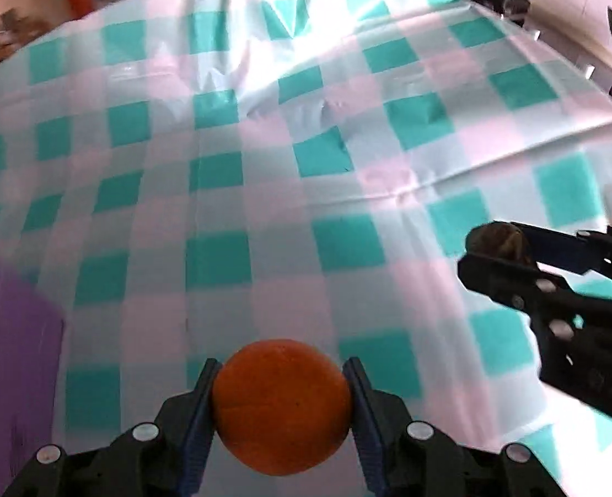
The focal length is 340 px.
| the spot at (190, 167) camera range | 35 cm |
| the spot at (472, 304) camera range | 26 cm |
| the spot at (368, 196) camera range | 32 cm |
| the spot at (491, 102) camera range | 26 cm |
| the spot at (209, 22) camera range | 33 cm |
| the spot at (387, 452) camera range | 7 cm |
